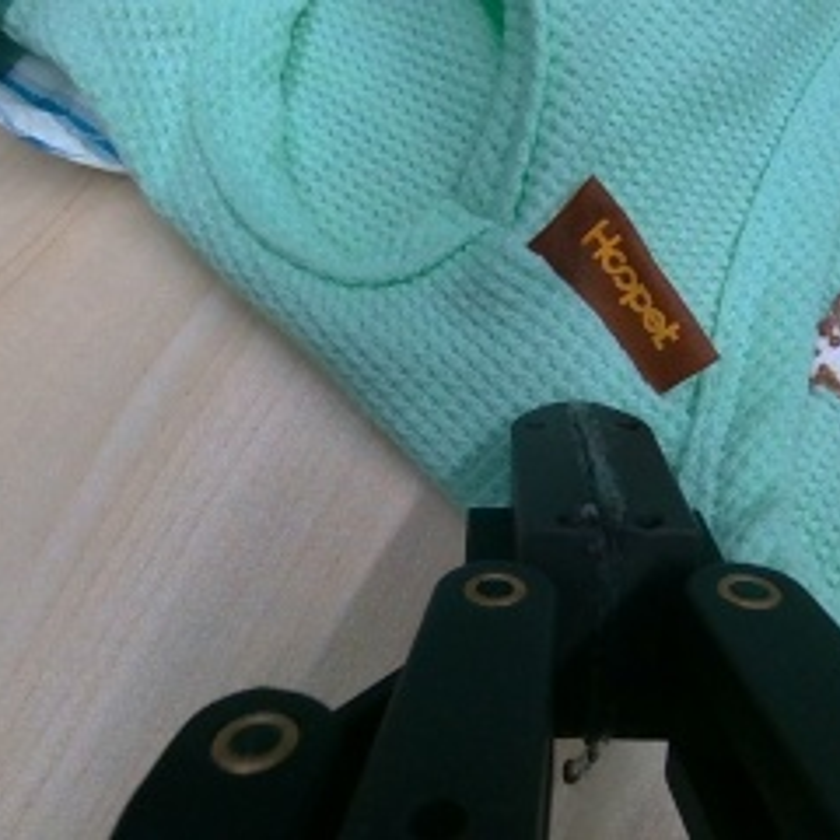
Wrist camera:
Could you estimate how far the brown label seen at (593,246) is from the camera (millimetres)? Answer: 110 mm
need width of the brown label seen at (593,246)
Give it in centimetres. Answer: 1.0 cm
